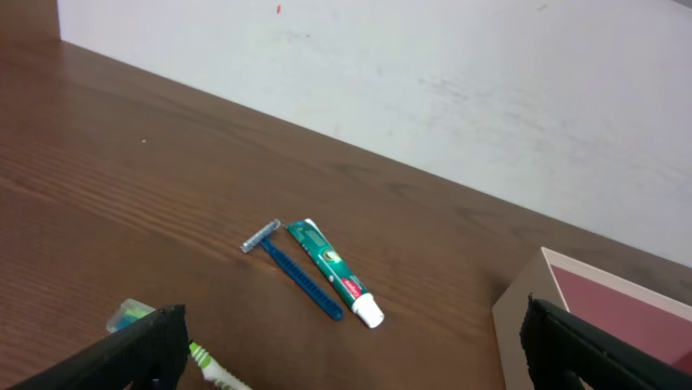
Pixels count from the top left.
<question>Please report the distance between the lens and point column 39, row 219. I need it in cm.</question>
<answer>Close to 29.2 centimetres.</answer>
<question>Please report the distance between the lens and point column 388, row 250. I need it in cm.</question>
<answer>Close to 40.9 centimetres.</answer>
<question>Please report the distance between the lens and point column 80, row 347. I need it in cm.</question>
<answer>Close to 22.2 centimetres.</answer>
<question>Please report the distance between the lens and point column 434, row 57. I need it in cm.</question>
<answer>Close to 53.8 centimetres.</answer>
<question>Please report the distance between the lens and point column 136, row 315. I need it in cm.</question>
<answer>Close to 23.6 centimetres.</answer>
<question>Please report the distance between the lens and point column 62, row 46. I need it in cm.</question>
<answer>Close to 58.0 centimetres.</answer>
